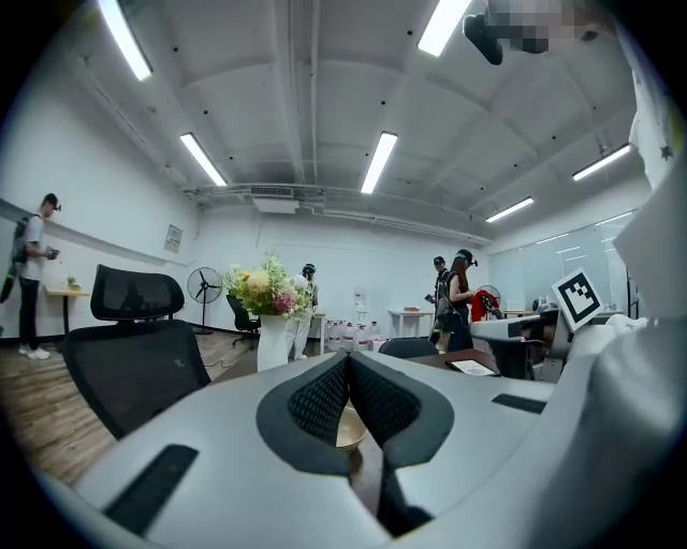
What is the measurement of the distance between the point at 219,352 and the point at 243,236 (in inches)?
95.84

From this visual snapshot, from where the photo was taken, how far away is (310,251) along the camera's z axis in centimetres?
343.2

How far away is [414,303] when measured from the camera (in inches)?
139.05

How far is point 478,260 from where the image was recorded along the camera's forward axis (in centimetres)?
404.9

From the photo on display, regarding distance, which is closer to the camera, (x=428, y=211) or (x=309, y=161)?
(x=309, y=161)

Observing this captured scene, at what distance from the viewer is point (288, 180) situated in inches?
122.39

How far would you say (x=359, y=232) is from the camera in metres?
3.65

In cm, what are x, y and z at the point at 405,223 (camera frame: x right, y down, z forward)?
(132.9, -108.7, 338.8)

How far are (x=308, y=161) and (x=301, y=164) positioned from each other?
0.473 feet

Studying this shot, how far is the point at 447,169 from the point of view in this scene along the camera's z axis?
2.63m

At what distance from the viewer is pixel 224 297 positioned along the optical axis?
298.2 centimetres

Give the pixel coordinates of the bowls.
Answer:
(351, 430)

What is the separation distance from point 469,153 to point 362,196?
2.40m

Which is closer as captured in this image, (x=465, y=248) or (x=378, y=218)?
(x=378, y=218)

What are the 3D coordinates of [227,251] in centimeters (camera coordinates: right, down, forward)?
(-262.6, -47.0, 313.6)

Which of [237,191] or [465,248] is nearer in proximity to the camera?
[237,191]

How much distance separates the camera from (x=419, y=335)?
3.46 metres

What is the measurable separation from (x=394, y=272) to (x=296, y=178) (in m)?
2.90
